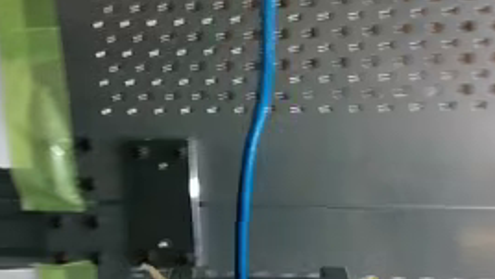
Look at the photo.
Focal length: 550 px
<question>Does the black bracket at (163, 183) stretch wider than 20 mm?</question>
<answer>Yes</answer>
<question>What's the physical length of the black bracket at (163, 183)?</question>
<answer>95 mm</answer>
